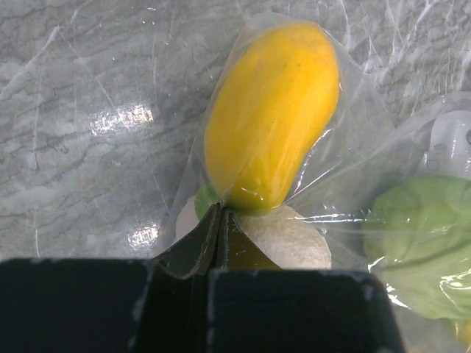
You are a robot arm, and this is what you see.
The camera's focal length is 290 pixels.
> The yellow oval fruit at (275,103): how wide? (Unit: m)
roughly 0.058 m
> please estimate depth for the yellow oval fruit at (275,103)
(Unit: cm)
roughly 13.8 cm
